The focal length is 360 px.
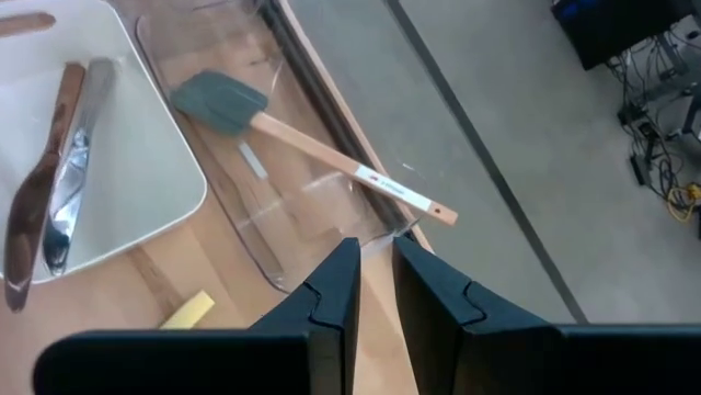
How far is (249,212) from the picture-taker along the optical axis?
367 mm

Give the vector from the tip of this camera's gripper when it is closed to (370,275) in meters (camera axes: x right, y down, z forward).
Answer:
(0.013, 0.072, 0.292)

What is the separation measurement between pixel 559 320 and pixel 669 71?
1.899 metres

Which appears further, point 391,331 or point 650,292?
point 650,292

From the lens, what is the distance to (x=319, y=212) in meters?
0.396

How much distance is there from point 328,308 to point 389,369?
363 millimetres

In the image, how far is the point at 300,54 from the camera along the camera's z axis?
0.420 m

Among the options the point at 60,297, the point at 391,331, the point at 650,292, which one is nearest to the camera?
the point at 60,297

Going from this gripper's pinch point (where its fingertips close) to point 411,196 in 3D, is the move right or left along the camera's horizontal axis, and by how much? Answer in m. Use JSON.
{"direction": "right", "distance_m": 0.044}

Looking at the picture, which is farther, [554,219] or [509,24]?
[509,24]

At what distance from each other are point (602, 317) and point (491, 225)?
759 millimetres

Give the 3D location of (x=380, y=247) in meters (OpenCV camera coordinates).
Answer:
(0.036, 0.061, 0.415)

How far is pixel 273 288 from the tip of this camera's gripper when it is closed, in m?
0.274

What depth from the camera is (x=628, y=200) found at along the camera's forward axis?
6.578 ft

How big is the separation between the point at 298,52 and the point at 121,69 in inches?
7.27

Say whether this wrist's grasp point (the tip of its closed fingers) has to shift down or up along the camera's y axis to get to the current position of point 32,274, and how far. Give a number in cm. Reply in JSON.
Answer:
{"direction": "down", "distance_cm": 3.2}

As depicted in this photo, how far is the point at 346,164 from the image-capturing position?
332 millimetres

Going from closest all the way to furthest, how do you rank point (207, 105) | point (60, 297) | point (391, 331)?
point (60, 297)
point (207, 105)
point (391, 331)

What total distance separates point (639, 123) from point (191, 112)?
2707mm

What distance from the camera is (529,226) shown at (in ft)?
5.465

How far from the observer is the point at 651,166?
214.2cm

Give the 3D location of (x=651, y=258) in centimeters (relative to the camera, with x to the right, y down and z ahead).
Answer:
(166.4, 35.0, 195.4)

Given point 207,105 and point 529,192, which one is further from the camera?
point 529,192

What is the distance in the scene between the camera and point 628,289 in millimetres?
1823

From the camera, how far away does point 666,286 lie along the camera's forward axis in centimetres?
193.8

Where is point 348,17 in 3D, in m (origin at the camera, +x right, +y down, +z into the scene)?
(-0.004, -0.775, 1.558)

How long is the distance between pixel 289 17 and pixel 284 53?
4.6cm
